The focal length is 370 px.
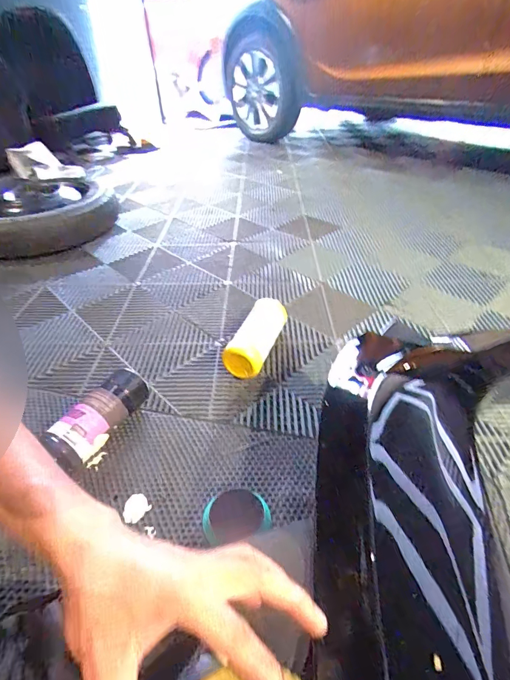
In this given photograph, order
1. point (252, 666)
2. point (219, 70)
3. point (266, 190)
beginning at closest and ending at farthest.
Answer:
point (252, 666) → point (266, 190) → point (219, 70)

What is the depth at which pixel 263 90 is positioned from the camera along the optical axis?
1.791 metres

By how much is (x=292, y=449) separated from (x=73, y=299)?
82.5 cm

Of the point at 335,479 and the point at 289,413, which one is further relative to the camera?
the point at 289,413

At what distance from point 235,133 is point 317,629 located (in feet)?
8.440

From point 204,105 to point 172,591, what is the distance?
245.0 cm

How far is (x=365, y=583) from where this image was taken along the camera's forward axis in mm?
458

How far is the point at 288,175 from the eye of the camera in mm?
1873

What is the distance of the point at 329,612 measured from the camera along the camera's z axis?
45.1 cm

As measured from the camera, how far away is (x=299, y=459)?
60.9 centimetres

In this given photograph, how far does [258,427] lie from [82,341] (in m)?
0.520

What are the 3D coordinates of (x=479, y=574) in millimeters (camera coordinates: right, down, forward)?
(289, 300, 471)

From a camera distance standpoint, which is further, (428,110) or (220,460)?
(428,110)

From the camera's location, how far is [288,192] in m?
1.714

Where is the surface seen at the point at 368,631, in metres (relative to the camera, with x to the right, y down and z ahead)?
(0.135, 0.345, 0.435)

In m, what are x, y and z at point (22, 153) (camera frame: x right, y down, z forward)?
(-1.394, -1.120, 2.201)

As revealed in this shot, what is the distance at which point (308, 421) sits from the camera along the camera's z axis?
2.191 feet

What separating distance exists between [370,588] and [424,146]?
7.189 feet

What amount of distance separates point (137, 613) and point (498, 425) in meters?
0.657

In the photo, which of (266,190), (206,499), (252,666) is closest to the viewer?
(252,666)

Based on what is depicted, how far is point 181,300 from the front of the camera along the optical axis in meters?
1.038

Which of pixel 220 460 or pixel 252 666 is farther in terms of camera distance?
pixel 220 460

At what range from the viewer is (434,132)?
1883mm
